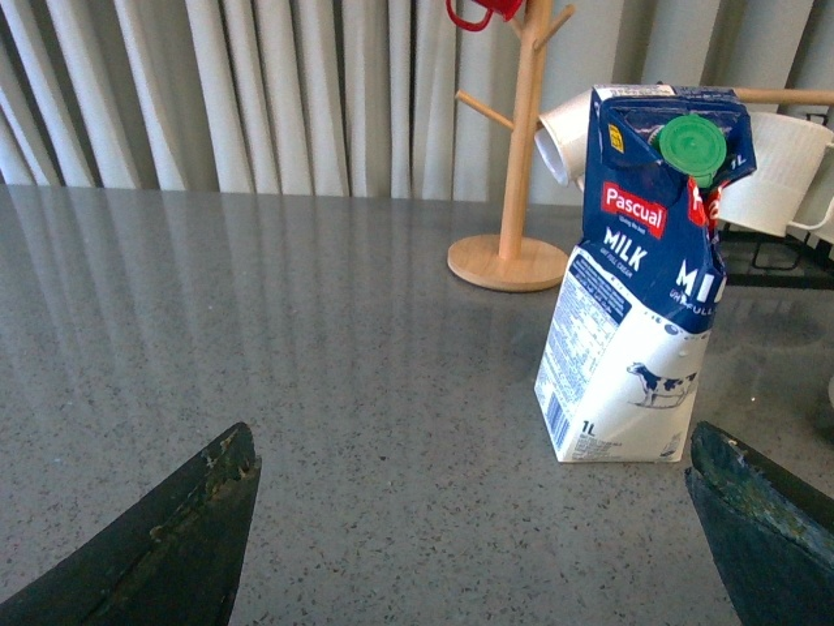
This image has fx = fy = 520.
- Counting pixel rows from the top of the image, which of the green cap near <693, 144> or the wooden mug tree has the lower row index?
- The green cap.
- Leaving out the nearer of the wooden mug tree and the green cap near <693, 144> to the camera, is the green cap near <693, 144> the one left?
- No.
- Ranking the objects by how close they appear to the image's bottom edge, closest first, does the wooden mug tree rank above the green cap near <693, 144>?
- Yes.
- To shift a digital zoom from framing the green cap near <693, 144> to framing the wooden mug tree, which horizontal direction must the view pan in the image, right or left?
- Left.
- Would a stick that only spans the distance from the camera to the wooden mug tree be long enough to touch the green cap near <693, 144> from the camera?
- Yes.
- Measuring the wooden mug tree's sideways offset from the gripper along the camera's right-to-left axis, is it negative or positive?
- Negative.
